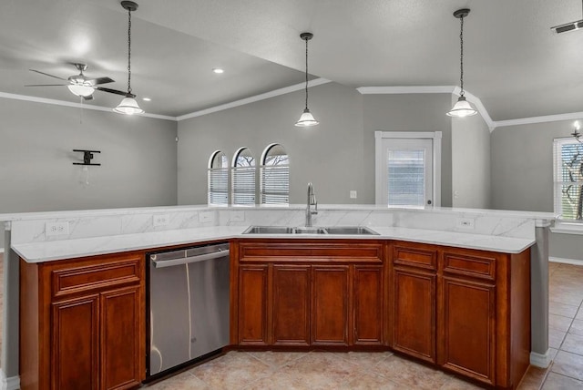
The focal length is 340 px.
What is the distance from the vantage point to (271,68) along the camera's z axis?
4762 mm

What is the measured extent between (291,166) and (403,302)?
11.6 feet

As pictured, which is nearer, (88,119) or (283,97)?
(283,97)

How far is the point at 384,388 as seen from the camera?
2.19m

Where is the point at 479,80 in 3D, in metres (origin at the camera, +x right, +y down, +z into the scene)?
(2.54, -1.54, 4.57)

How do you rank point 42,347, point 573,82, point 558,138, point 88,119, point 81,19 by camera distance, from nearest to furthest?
point 42,347 → point 81,19 → point 573,82 → point 558,138 → point 88,119

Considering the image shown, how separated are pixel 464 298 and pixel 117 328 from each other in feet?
7.18

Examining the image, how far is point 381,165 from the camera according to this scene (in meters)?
4.90

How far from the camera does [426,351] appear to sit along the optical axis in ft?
7.90

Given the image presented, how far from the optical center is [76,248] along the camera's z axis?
2.03 metres

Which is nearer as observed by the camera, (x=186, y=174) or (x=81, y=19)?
(x=81, y=19)

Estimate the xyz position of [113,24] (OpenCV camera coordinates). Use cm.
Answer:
(-180, -172, 342)

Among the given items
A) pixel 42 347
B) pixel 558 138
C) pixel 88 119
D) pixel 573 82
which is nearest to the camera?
pixel 42 347

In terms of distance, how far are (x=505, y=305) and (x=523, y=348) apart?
1.80ft

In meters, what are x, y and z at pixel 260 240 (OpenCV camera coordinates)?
(-0.24, 0.35, 2.62)

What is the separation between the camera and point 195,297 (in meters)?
2.40

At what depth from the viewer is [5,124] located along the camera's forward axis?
241 inches

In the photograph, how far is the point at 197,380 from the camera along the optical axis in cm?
228

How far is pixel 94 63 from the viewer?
4.55m

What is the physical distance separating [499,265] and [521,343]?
0.67m

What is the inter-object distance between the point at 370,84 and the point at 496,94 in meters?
2.08

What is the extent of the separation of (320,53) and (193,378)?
3186 mm

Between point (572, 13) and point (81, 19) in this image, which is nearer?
point (572, 13)
